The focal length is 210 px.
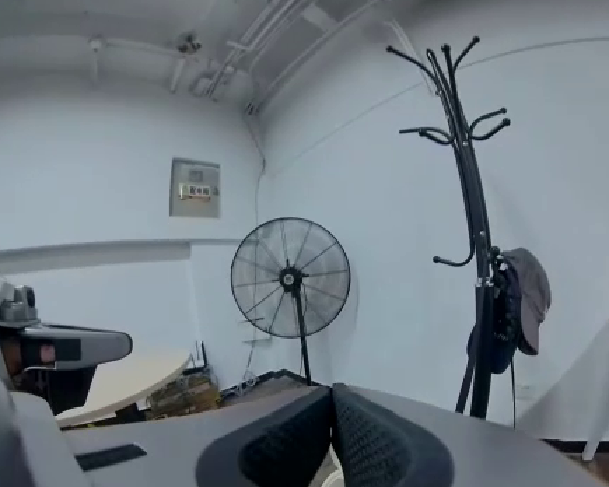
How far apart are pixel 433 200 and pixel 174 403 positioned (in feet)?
7.566

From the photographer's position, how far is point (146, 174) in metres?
1.690

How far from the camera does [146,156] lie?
1703 millimetres

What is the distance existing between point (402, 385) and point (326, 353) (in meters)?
0.686

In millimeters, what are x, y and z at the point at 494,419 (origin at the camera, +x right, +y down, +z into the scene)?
(1017, 914, 625)

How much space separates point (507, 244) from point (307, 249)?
114.0 cm

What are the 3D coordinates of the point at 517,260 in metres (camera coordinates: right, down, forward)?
(0.557, 0.023, 0.403)

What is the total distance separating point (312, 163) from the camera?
1822 mm

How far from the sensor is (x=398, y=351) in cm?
115.2

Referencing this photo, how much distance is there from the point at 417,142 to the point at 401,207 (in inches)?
16.60

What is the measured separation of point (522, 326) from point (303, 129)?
2.119 m

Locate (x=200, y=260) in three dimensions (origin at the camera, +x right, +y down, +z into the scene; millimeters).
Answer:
(-981, 144, 1939)

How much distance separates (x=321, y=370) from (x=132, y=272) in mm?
1865

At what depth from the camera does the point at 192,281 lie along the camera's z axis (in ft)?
6.128

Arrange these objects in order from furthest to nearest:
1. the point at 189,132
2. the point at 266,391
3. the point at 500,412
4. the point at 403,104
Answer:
1. the point at 189,132
2. the point at 266,391
3. the point at 403,104
4. the point at 500,412

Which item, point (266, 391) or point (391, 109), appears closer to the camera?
point (391, 109)

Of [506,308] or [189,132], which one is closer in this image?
[506,308]

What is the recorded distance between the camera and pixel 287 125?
2122 millimetres

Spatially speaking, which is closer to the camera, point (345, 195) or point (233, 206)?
point (345, 195)

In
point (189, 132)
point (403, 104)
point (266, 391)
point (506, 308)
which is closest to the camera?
point (506, 308)

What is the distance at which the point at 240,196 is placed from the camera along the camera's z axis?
223.4 cm

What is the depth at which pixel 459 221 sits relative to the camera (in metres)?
0.957

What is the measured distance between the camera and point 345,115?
5.173ft
